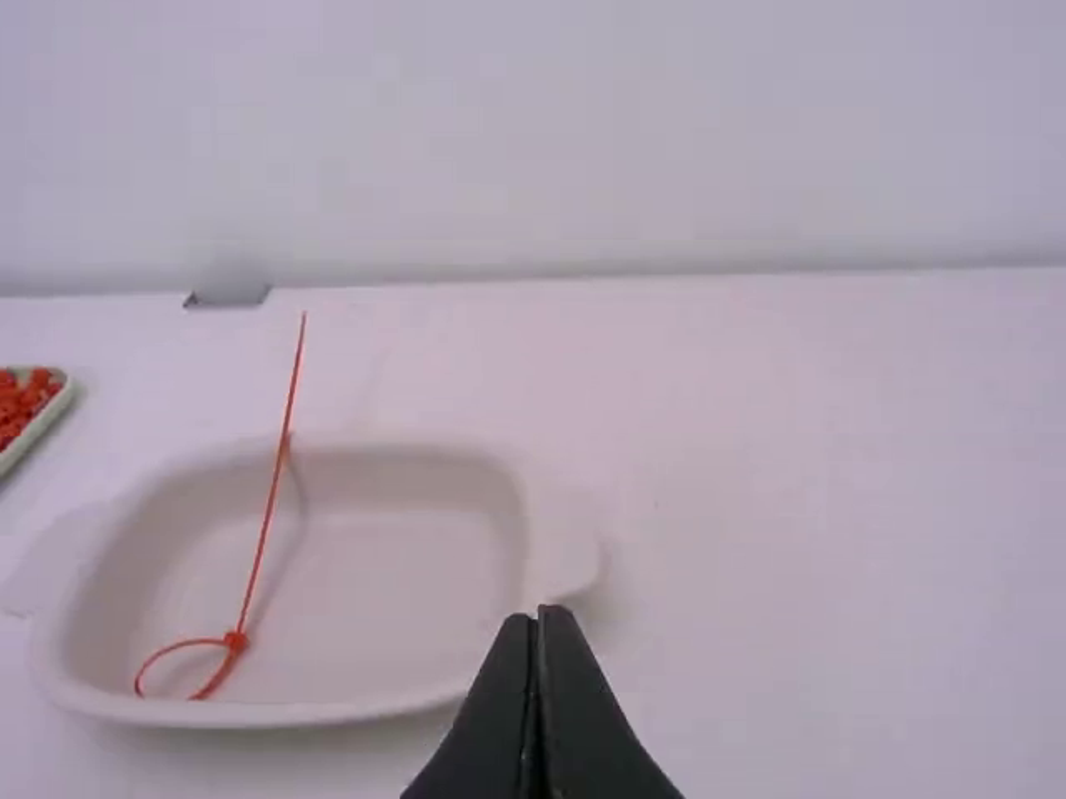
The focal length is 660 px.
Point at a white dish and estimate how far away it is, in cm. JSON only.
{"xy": [405, 548], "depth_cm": 31.8}
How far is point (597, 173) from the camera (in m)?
0.53
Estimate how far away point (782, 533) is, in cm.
32.6
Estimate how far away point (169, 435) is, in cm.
39.7
